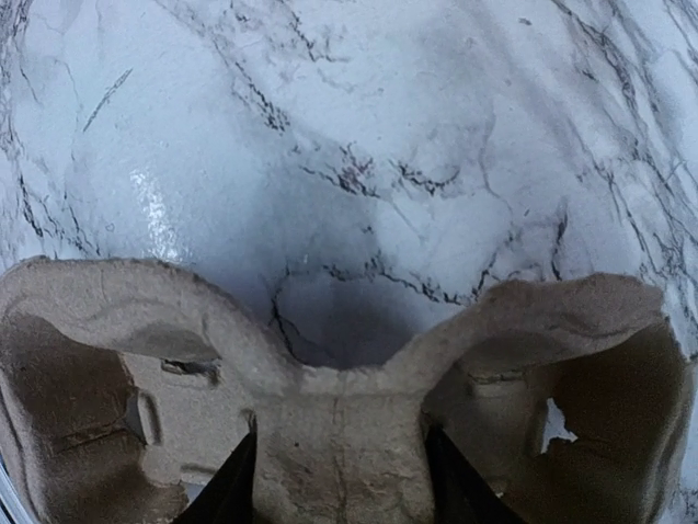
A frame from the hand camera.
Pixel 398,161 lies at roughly 4.4 in from the camera.
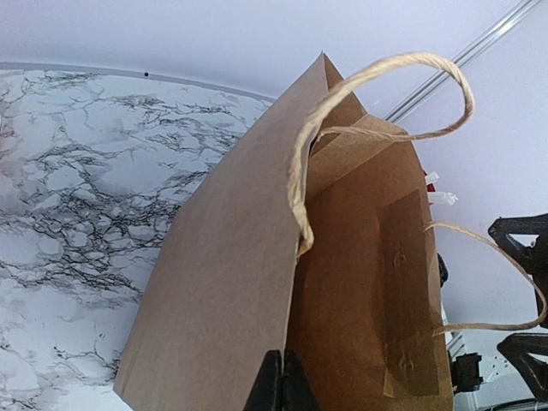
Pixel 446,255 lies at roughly 29.9 in from the camera.
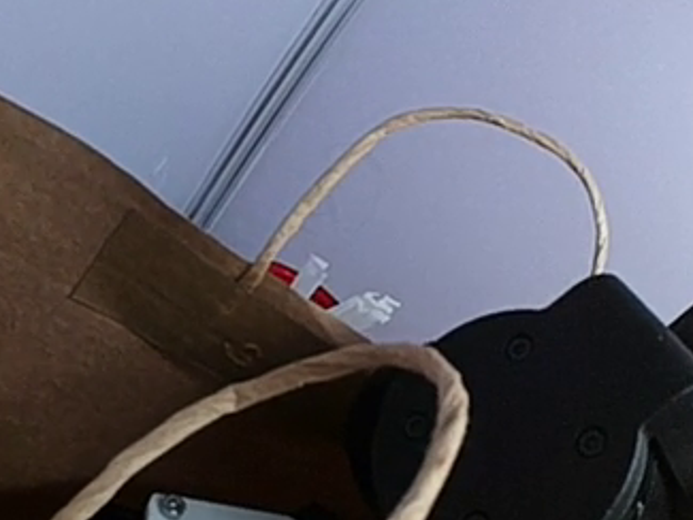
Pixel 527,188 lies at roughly 31.1 in from the camera.
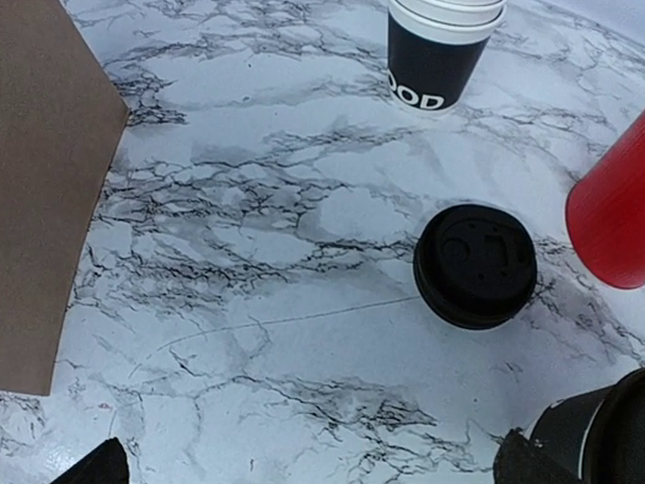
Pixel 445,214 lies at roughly 11.6 in from the camera.
